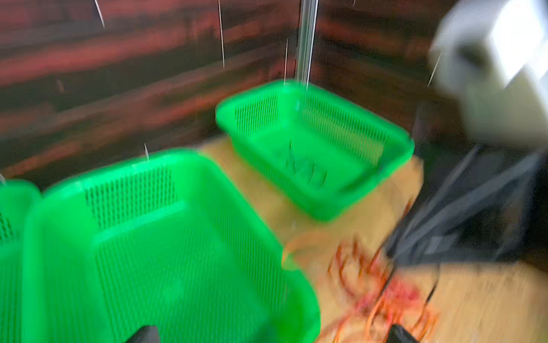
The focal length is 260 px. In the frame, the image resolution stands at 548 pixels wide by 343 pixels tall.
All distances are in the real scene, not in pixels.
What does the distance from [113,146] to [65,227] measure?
18.7 cm

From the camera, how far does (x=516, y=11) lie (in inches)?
4.44

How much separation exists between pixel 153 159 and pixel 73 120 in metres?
0.159

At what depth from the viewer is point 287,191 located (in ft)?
1.589

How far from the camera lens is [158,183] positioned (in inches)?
17.10

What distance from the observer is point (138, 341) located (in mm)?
78

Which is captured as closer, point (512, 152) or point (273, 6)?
point (512, 152)

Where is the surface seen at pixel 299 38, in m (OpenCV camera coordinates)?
(0.069, -0.342, 0.751)

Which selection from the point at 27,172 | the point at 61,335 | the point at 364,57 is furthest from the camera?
the point at 364,57

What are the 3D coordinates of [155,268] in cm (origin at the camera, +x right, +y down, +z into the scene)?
(-18.1, 13.9, 37.6)

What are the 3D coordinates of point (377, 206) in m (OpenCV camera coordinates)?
(0.199, 0.066, 0.503)

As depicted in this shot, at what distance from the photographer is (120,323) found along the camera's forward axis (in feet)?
1.043

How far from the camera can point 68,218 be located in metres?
0.366

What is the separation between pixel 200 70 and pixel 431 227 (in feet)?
1.832

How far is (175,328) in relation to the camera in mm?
318

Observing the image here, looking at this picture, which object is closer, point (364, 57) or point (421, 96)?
point (421, 96)

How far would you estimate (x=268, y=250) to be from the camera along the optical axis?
0.315m

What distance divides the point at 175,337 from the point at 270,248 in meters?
0.162

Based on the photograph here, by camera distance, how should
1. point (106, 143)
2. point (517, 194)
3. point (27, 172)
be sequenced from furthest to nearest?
point (106, 143)
point (27, 172)
point (517, 194)

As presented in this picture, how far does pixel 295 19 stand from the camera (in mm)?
722

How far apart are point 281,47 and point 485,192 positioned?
2.245 ft

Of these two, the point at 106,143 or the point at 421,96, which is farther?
the point at 421,96

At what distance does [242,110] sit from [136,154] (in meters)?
0.252
